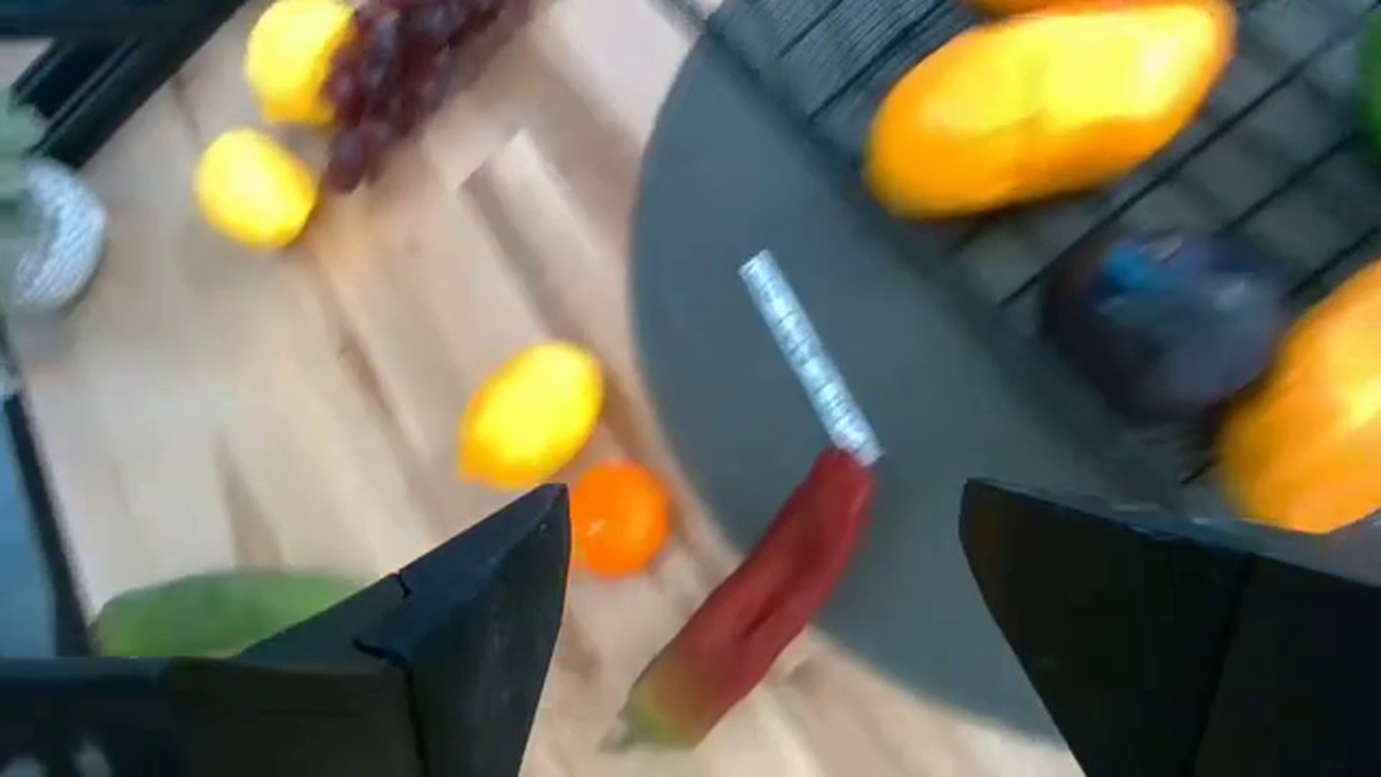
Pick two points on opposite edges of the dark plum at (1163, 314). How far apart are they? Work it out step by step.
Real size ≈ 5.9 cm
Edge pixels: (1145, 423), (1178, 229)
Apparent size = √((1178 - 1145)² + (423 - 229)²) = 197 px
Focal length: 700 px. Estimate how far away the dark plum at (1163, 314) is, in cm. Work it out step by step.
Depth = focal length × real size / apparent size = 700 × 5.9 / 197 = 21.0 cm
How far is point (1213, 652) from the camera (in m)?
0.060
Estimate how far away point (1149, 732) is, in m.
0.069
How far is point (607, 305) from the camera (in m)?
0.318
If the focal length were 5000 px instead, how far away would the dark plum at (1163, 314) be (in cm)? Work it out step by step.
Depth = focal length × real size / apparent size = 5000 × 5.9 / 197 = 149.7 cm
